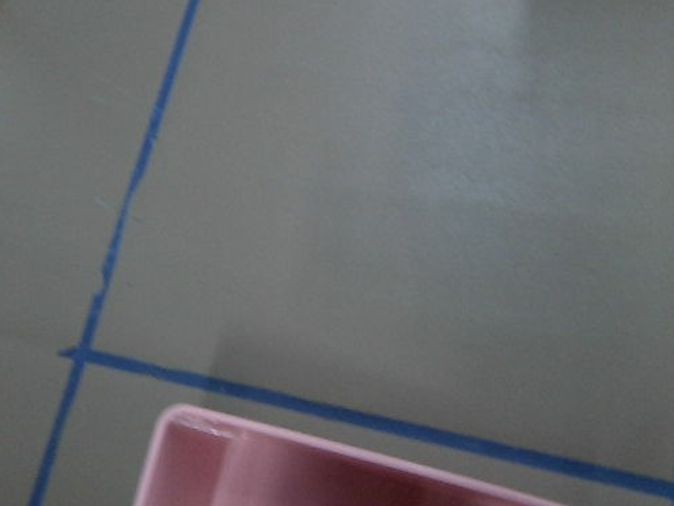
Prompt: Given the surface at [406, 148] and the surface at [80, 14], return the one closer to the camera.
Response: the surface at [406, 148]

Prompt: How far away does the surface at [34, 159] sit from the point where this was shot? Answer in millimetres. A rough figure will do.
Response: 511 mm

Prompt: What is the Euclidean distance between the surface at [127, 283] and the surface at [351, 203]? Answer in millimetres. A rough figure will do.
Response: 180 mm

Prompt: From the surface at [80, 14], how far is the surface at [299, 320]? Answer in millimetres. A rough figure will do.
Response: 347 mm

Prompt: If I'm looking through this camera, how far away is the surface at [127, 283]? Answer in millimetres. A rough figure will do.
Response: 468 mm

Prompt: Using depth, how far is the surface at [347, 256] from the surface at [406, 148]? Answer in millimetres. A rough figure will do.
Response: 93 mm

